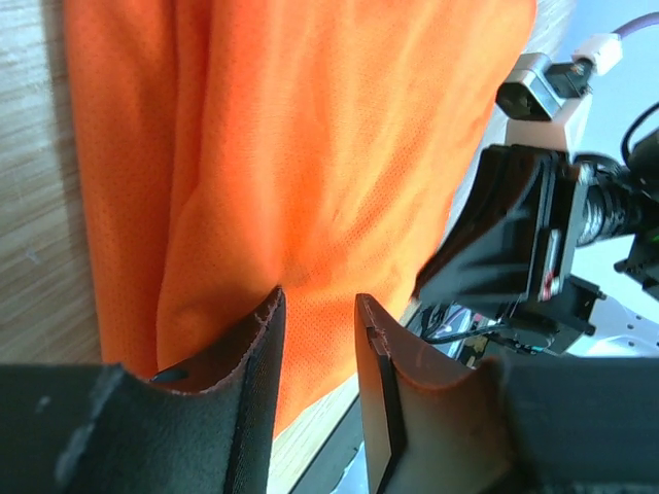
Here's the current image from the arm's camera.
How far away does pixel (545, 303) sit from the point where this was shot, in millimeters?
It's roughly 440 mm from the lens.
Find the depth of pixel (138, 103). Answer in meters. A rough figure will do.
Somewhere near 0.08 m.
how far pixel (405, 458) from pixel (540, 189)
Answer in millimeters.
Close to 236 mm.
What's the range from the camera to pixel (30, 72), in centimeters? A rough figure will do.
7 cm, roughly.
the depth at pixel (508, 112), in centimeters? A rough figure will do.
29 cm or so.
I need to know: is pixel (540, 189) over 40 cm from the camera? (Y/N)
N
